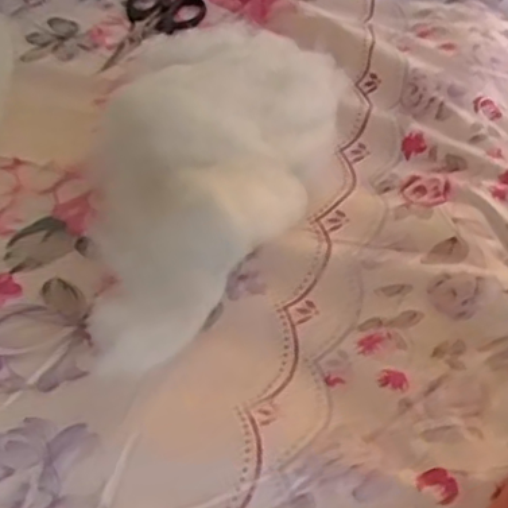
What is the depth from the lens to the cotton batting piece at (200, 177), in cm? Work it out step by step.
Edges: (216, 25), (150, 369)
Physical size across the line of sight ≈ 22.0 cm
Apparent size = √((216 - 150)² + (369 - 25)²) = 350 px
Focal length ≈ 790 px
Distance = focal length · physical size / apparent size = 790 · 22.0 / 350 = 49.7 cm
